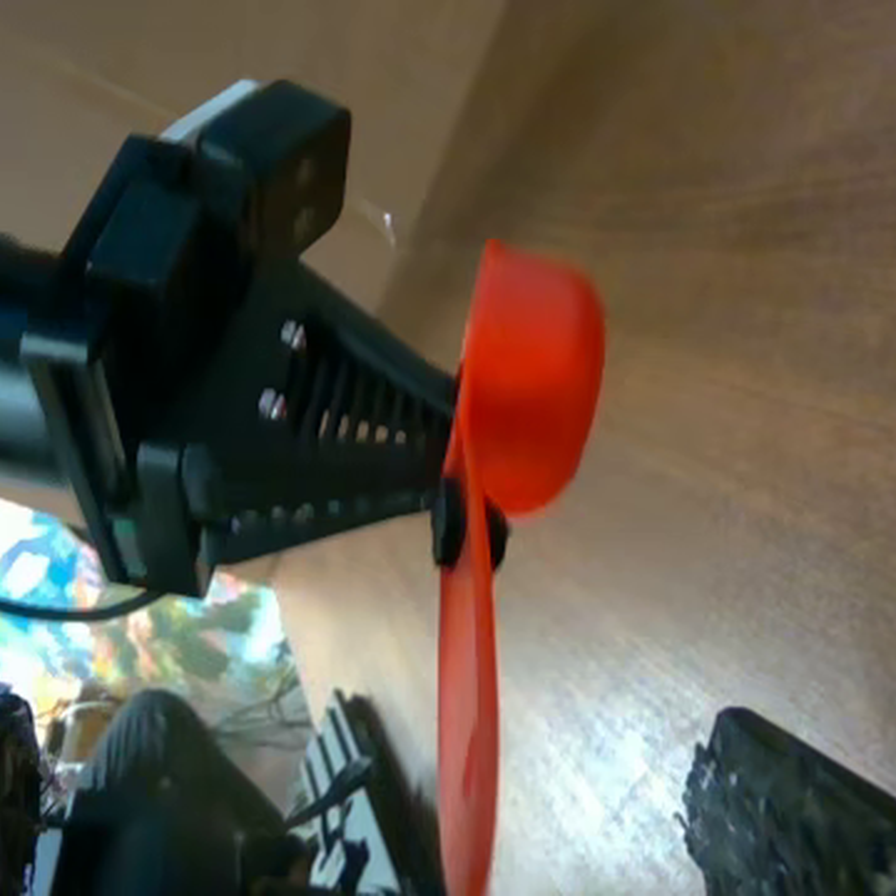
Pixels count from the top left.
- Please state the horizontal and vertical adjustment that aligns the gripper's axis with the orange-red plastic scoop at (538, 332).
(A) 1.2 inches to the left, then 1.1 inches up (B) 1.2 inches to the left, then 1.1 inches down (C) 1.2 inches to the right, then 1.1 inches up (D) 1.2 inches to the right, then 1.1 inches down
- (C) 1.2 inches to the right, then 1.1 inches up
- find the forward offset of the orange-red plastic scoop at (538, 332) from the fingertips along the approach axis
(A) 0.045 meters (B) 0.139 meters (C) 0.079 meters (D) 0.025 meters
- (C) 0.079 meters
